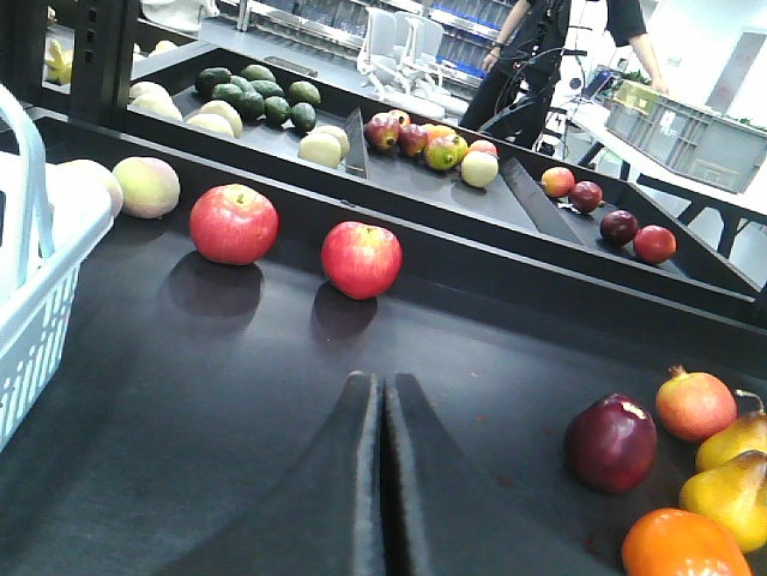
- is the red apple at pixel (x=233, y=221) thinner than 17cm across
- Yep.
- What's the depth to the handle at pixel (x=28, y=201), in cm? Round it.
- 29cm.
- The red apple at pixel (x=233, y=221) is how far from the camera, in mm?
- 660mm.
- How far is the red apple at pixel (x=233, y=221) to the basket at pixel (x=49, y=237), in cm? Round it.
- 33cm.
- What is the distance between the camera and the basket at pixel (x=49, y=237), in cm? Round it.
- 33cm.
